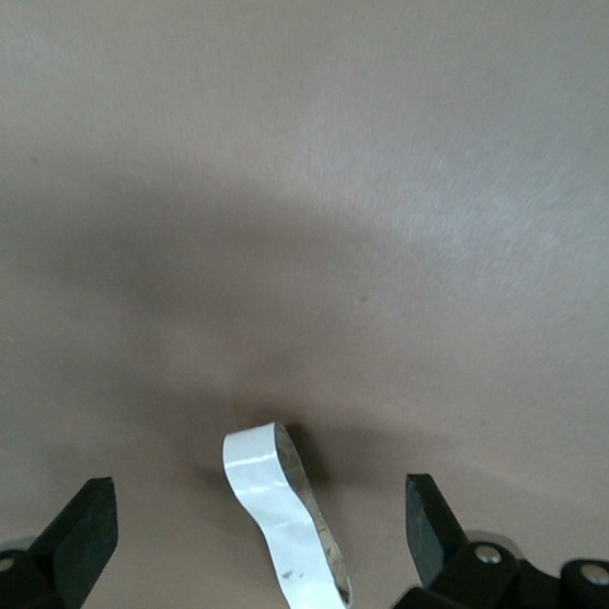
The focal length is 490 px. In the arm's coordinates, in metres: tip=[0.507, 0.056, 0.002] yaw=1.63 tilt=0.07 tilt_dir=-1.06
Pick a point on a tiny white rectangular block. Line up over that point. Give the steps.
Tiny white rectangular block: at (282, 513)
Where the gripper would land: (261, 485)
Gap right in the picture ≈ 0.008 m
Gap up in the picture ≈ -0.004 m
Picture right, in the arm's axes = (cos(yaw), sin(yaw)) = (cos(1.63), sin(1.63)) = (-0.059, 0.998)
Picture up, in the arm's axes = (-sin(yaw), cos(yaw)) = (-0.998, -0.059)
Move = gap right × picture right + gap up × picture up = 0.008 × (-0.059, 0.998) + (-0.004) × (-0.998, -0.059) = (0.004, 0.008) m
New position = tip + move = (0.507, 0.056) + (0.004, 0.008) = (0.511, 0.064) m
Length of the move = √(0.004² + 0.008²) = 0.009 m
Lined up already (within 0.02 m)? 0.009 < 0.02, so yes
